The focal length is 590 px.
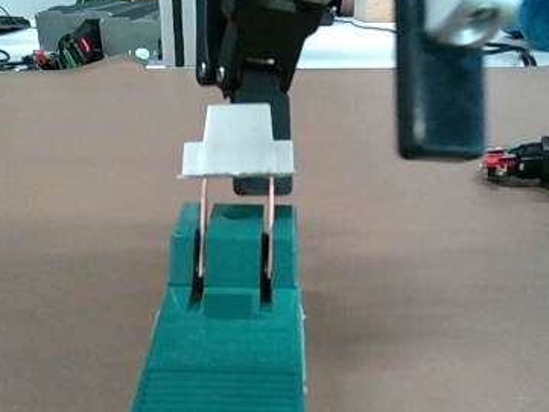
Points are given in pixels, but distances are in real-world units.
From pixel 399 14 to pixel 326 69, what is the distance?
22.87 inches

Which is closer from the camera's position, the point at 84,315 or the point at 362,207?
the point at 84,315

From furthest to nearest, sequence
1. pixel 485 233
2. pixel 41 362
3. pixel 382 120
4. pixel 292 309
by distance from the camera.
pixel 382 120, pixel 485 233, pixel 41 362, pixel 292 309

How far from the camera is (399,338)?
22.2 centimetres

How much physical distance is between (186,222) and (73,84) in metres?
0.501

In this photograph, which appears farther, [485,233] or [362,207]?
[362,207]

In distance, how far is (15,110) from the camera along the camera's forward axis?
0.547 metres

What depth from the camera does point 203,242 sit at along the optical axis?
197mm

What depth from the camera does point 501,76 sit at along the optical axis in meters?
0.709

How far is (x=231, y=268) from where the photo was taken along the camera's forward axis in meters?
0.191

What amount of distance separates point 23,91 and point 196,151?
0.463 meters

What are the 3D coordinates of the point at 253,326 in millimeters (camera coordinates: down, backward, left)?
(36, -174, 6)

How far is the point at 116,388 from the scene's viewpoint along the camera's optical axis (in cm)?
19.2

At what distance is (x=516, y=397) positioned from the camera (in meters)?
0.192

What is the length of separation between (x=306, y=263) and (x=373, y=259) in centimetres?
3.3

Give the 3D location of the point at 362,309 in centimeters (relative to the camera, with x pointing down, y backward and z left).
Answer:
(4.3, -24.1, -3.6)

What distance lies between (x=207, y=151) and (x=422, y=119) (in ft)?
0.287

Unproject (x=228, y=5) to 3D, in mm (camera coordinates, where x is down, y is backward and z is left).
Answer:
(-76, -233, 18)

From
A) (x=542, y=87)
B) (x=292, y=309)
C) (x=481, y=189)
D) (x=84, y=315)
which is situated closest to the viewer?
(x=292, y=309)

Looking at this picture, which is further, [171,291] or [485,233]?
[485,233]

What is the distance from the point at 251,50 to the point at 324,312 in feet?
0.358

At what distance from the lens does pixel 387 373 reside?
0.202 meters

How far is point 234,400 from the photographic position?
14.5 centimetres
